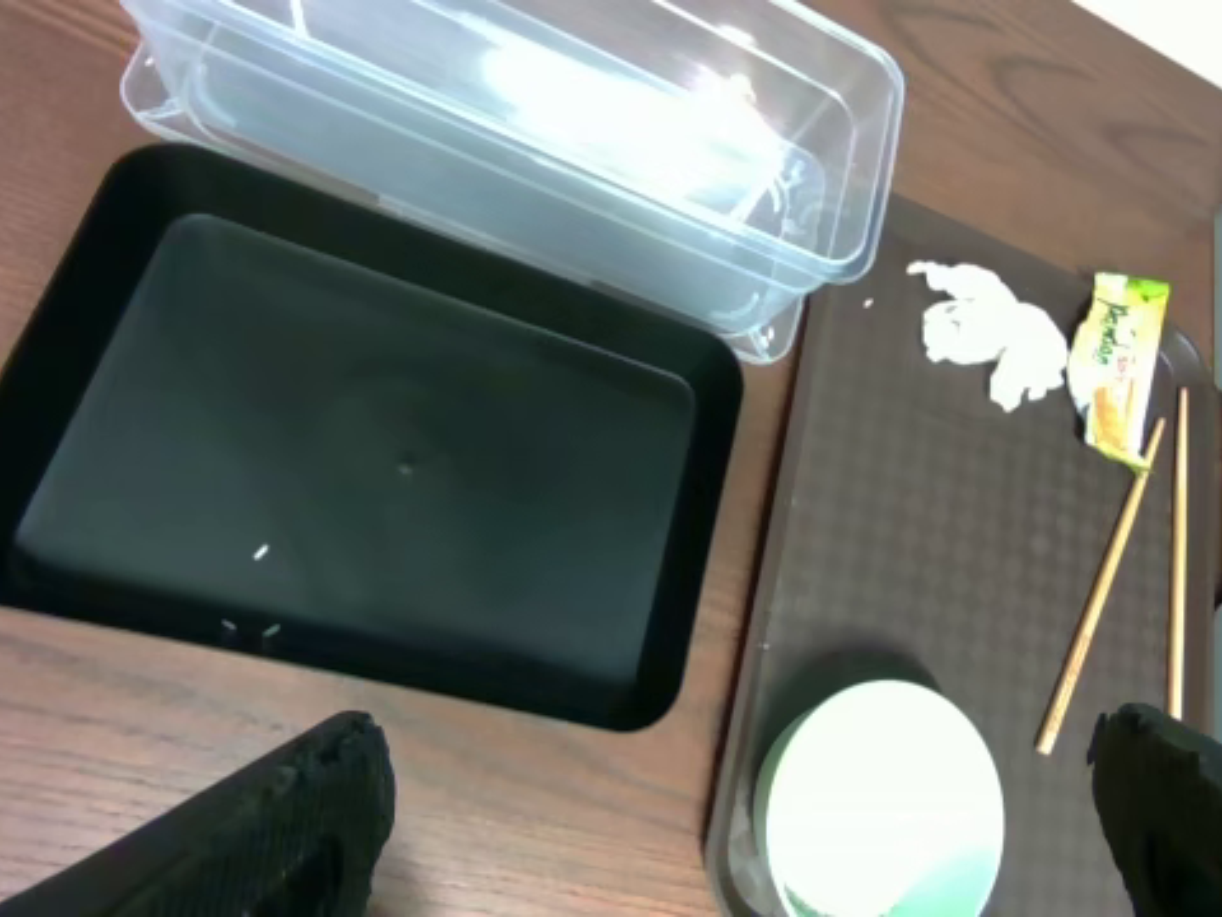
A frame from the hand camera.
open gripper how much for the yellow-green snack wrapper?
About 0.055 metres.
Looking at this picture, how long is the yellow-green snack wrapper?
About 0.117 metres.
Looking at this photo, what's the depth of the yellow-green snack wrapper?
About 0.520 metres.
